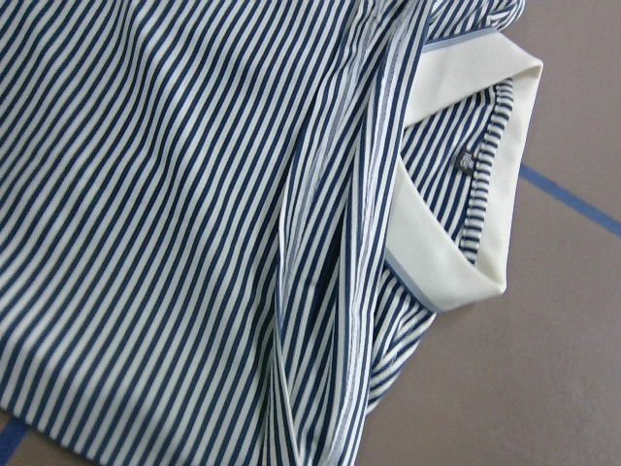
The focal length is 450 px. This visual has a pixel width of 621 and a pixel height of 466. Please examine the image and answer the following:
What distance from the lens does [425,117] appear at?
0.285 m

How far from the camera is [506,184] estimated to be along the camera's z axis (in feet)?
0.936

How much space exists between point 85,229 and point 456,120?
22.7cm

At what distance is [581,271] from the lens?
29.1 centimetres

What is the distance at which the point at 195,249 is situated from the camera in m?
0.231

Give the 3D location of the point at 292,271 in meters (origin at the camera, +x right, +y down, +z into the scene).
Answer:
(-0.010, 0.021, 0.236)

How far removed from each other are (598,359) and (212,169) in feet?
0.857

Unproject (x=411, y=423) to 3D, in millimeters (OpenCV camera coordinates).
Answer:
(55, 105, 244)

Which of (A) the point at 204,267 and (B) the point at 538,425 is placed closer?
(A) the point at 204,267

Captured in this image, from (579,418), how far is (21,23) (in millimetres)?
392

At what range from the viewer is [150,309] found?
223mm

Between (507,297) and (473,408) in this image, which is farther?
(507,297)

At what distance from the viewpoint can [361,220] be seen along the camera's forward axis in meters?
0.243

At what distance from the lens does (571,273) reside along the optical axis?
0.948 feet

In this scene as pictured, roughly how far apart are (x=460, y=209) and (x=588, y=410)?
5.67 inches

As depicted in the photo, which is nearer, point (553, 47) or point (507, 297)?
point (507, 297)

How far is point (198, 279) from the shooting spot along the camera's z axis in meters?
0.228

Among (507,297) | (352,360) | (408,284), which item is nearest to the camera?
(352,360)

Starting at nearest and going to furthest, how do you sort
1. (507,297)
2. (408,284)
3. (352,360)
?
(352,360) < (408,284) < (507,297)

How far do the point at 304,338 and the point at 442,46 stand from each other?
208mm

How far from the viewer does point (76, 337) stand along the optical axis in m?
0.213

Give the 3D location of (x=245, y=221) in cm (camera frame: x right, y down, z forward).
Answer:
(-3.6, -0.5, 24.1)
